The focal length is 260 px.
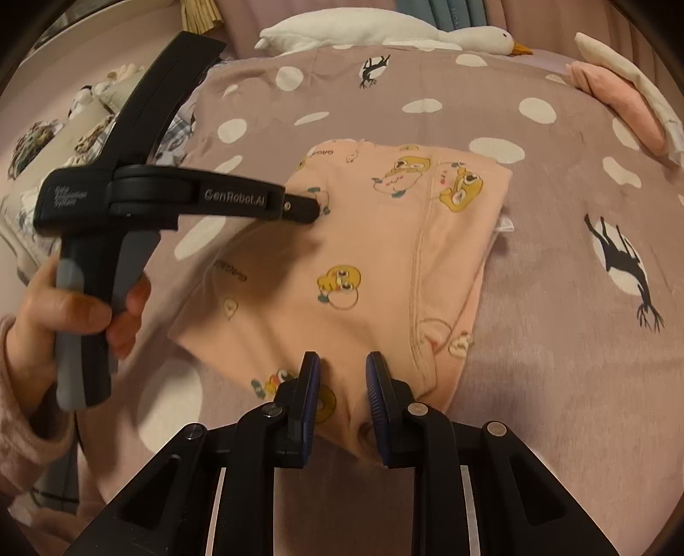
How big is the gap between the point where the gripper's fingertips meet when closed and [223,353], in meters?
0.07

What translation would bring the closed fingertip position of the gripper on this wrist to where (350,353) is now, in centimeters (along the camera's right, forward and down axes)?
(0.3, -1.8, -1.1)

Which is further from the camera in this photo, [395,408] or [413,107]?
[413,107]

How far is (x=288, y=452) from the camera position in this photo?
6.4 cm

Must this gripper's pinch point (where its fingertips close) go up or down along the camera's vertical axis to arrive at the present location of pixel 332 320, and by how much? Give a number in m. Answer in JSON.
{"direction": "up", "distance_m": 0.024}

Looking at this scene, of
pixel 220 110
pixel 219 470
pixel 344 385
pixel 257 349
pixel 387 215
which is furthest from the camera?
pixel 220 110

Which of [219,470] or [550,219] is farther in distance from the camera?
[550,219]

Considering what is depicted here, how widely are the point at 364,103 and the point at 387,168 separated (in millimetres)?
306

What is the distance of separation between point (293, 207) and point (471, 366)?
137 millimetres

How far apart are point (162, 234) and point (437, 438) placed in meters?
0.37

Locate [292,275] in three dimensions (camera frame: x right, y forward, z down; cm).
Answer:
(-2.7, 14.5, -1.0)

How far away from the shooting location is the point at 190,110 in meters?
0.68

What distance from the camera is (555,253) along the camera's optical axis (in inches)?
5.11

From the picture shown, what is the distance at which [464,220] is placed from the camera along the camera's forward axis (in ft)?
0.42

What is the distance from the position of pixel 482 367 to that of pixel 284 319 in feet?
0.33

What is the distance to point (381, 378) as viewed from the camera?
0.09 meters

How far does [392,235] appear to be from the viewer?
142 millimetres

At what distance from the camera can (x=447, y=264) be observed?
118mm

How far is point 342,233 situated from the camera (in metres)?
0.16

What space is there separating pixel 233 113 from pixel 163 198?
57.0cm

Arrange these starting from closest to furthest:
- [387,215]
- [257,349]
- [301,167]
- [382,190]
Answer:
[257,349]
[387,215]
[382,190]
[301,167]

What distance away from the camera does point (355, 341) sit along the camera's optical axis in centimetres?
11.3

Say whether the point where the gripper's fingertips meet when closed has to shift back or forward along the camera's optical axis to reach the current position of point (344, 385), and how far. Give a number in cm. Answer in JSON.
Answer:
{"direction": "back", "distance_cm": 2.4}

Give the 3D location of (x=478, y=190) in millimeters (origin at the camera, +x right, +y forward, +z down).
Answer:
(78, 128, -59)

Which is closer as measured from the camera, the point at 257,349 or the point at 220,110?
the point at 257,349

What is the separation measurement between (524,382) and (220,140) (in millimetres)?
622

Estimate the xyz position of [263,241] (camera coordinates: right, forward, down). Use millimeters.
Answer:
(-52, 167, -35)
